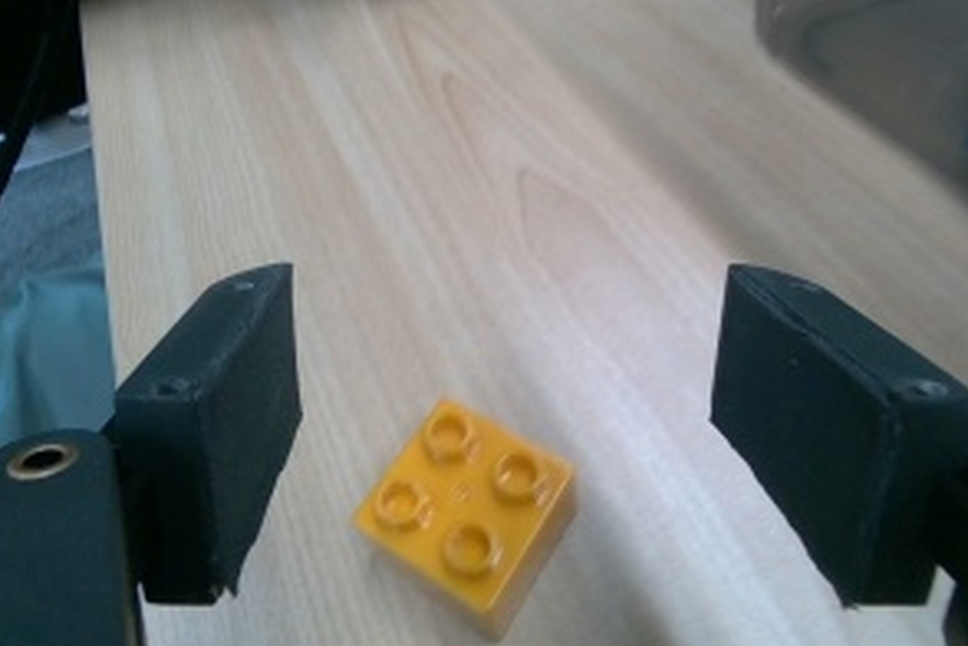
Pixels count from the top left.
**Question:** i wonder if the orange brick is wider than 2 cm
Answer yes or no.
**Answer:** yes

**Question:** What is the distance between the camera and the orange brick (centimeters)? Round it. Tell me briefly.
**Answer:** Close to 13 cm.

